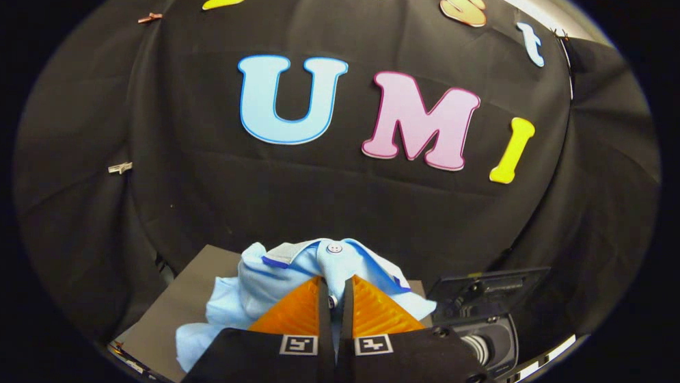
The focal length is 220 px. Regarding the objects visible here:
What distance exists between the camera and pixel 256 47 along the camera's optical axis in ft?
1.61

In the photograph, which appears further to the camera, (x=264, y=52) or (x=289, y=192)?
(x=289, y=192)

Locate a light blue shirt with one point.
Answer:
(279,273)

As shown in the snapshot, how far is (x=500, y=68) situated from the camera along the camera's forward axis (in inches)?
19.55

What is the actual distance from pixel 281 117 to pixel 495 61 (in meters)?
0.80

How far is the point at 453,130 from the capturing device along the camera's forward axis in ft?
2.04

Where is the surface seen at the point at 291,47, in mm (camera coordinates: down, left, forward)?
(-484, 145, 503)

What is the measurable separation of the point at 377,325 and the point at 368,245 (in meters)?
0.78

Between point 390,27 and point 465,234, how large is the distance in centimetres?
93.1

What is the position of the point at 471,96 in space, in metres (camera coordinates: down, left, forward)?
(-0.351, -0.435, 0.564)

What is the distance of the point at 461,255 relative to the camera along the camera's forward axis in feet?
2.81

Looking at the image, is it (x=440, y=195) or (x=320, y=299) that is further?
(x=440, y=195)

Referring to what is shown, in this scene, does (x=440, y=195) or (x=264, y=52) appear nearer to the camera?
(x=264, y=52)

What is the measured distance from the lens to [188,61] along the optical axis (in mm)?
482

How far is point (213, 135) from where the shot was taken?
0.62 m

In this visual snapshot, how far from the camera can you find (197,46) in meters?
0.46

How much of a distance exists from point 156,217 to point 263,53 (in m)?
0.84

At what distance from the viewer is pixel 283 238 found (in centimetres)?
81.8

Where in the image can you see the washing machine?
(490, 341)
